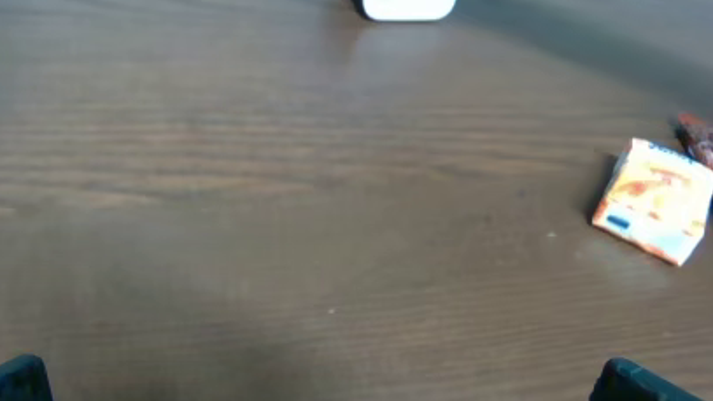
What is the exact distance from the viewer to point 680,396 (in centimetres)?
8.1

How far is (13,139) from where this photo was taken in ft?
1.03

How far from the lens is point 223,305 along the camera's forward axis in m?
0.26

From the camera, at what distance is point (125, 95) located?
36.2 cm

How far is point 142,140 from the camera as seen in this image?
0.33 metres

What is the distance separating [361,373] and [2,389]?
186 millimetres

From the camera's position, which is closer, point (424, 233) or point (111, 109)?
point (424, 233)

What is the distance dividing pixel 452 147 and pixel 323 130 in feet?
0.29

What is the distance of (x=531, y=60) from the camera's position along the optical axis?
0.49 metres

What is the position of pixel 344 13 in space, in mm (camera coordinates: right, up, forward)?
(-11, 164, 496)

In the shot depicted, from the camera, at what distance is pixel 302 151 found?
0.35 m

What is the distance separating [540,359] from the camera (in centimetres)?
27.7

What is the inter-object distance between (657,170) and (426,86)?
16.6cm

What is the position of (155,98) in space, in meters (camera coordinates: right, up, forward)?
(-0.133, 0.067, 0.365)

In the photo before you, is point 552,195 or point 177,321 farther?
point 552,195

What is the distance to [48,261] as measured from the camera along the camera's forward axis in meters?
0.26

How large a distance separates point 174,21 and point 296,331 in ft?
0.96

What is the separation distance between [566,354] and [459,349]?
5.4 centimetres

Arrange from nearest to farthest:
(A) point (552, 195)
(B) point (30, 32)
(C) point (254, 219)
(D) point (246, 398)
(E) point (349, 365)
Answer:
(D) point (246, 398), (E) point (349, 365), (C) point (254, 219), (A) point (552, 195), (B) point (30, 32)

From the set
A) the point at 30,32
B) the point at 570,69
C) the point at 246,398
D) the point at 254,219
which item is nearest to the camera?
the point at 246,398

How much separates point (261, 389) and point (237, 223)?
9.6 centimetres

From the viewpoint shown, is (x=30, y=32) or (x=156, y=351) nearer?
(x=156, y=351)

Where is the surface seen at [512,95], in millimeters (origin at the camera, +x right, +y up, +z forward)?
(119, 81, 446)
